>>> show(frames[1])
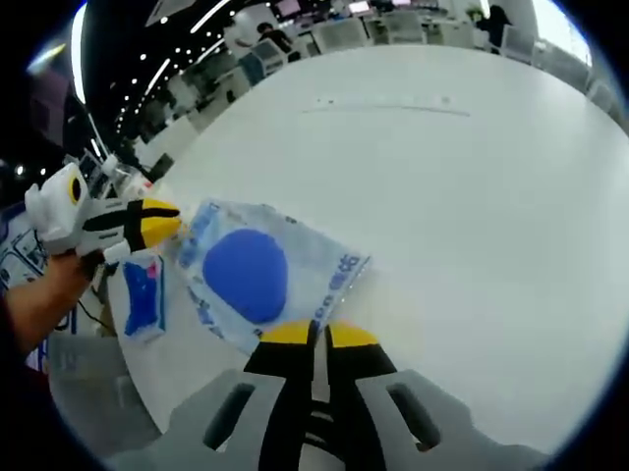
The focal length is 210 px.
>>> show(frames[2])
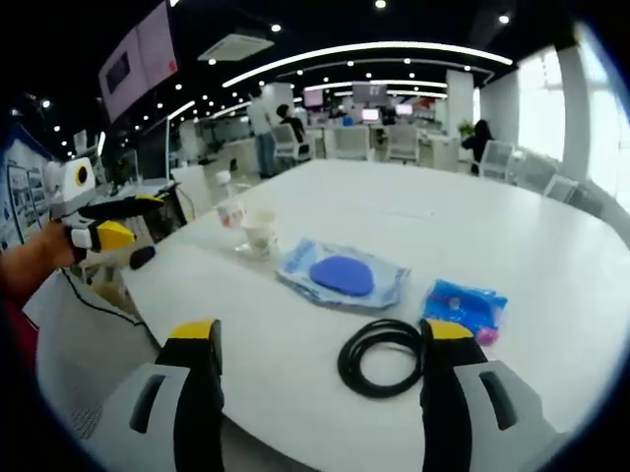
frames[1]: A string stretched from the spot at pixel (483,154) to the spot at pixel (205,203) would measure 330 millimetres.
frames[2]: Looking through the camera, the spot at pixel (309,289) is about 323 millimetres away.
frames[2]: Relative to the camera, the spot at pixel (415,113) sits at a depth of 4644 millimetres.
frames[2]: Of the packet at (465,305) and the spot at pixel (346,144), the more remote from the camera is the spot at pixel (346,144).
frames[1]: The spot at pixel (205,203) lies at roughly 234 millimetres from the camera.
